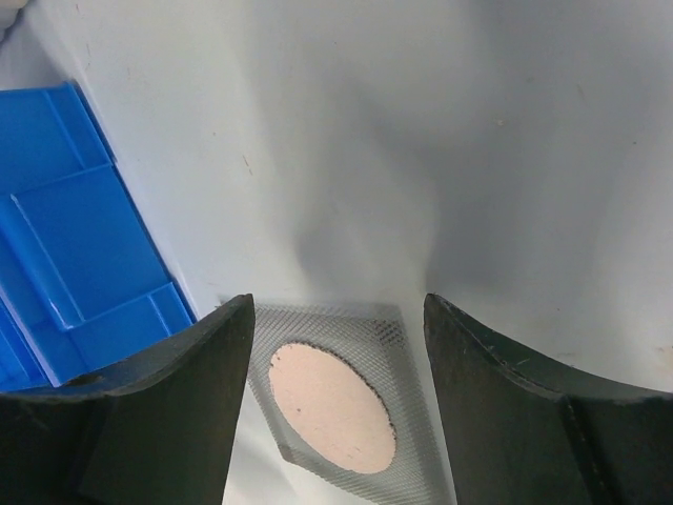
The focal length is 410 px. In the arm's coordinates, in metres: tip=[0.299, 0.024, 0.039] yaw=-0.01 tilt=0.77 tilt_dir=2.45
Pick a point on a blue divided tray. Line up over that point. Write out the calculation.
Blue divided tray: at (89, 297)
Spot straight below the gripper: (371, 278)
Gap right in the picture ≈ -0.151 m
Gap up in the picture ≈ -0.036 m
Picture right, in the arm's axes = (cos(yaw), sin(yaw)) = (cos(-0.01), sin(-0.01)) = (1.000, -0.010)
Picture up, in the arm's axes = (-sin(yaw), cos(yaw)) = (0.010, 1.000)
Move = gap right × picture right + gap up × picture up = -0.151 × (1.000, -0.010) + (-0.036) × (0.010, 1.000) = (-0.151, -0.034) m
New position = tip + move = (0.299, 0.024) + (-0.151, -0.034) = (0.148, -0.010) m
Distance to move = √((-0.151)² + (-0.034)²) = 0.155 m
Lined up already (within 0.02 m)? 0.155 ≥ 0.02, so no
